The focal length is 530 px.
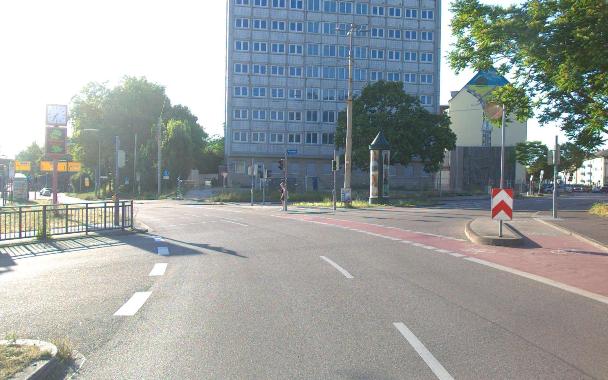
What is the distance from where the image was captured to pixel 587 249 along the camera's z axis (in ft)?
39.2

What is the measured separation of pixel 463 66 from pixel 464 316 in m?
26.5

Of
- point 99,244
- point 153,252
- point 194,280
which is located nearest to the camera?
point 194,280

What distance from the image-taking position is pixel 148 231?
59.1ft

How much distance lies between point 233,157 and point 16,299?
59.7 metres

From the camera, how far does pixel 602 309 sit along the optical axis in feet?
21.6

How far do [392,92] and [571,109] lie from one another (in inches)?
963

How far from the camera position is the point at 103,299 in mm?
7394

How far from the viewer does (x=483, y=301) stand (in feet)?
23.3

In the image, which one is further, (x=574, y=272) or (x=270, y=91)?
(x=270, y=91)

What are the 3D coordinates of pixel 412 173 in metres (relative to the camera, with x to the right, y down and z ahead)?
(14.49, -2.10, 70.93)

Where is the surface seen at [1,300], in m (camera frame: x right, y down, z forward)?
(-4.18, 1.45, 7.37)

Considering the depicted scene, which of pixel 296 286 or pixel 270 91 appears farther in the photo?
pixel 270 91

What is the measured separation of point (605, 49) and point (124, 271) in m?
19.4

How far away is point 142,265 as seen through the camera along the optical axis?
34.5ft

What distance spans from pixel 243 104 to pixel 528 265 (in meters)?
59.3

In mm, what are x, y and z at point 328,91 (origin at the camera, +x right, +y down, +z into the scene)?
(3203, -12232, 68881)

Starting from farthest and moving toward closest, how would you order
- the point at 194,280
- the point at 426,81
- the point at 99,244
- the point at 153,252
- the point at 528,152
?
the point at 426,81
the point at 528,152
the point at 99,244
the point at 153,252
the point at 194,280

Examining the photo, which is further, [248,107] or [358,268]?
[248,107]

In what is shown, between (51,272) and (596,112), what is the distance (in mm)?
22562

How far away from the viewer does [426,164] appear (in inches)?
2369

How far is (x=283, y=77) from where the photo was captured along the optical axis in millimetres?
67639

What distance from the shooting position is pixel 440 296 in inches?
290
